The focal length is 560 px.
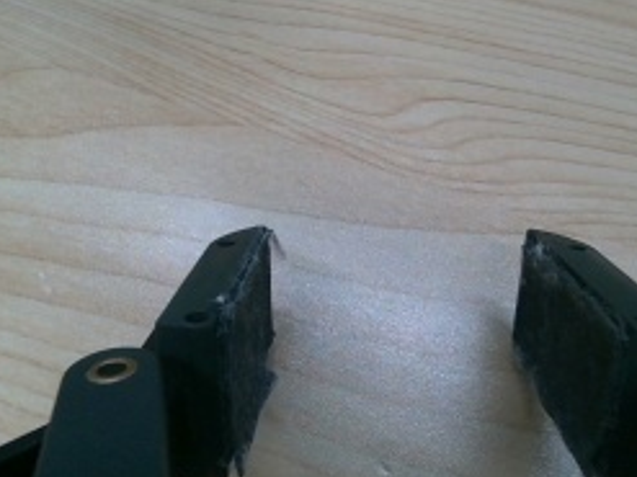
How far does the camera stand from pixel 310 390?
0.339 feet

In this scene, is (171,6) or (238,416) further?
(171,6)

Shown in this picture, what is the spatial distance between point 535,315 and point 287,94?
0.278 ft

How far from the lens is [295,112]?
0.14 metres

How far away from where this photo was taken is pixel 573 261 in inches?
3.20

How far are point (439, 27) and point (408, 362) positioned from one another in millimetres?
97

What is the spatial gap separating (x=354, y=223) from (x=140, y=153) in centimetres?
5.4

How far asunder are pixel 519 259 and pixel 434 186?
0.03 meters

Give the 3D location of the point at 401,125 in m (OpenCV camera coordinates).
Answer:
(0.020, -0.028, 0.137)

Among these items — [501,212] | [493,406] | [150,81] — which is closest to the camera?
[493,406]

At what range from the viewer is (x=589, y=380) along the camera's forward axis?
0.07 m

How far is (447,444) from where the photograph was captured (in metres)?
0.10

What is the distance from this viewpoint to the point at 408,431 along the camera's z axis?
0.324ft

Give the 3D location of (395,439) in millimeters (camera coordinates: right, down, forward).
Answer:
(14, 36, 98)

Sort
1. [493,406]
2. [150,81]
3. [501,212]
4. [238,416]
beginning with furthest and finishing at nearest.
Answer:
[150,81], [501,212], [493,406], [238,416]

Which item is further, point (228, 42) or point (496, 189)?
point (228, 42)

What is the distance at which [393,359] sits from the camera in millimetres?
106

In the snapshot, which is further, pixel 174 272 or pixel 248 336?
pixel 174 272

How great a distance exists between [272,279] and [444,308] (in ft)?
0.12

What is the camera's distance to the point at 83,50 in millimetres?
154

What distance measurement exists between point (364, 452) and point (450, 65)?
0.329 ft

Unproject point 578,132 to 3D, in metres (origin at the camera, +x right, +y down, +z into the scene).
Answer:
(0.063, -0.026, 0.133)

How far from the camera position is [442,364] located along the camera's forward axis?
105mm
